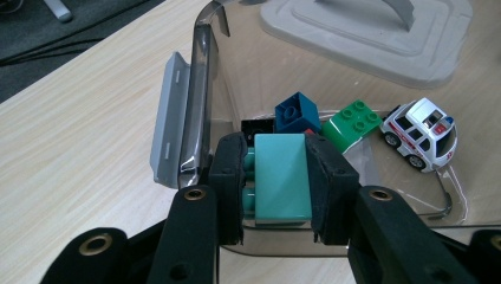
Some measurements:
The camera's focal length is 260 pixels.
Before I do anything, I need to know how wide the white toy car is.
Just about 0.062 m.

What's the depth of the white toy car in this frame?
Close to 0.216 m.

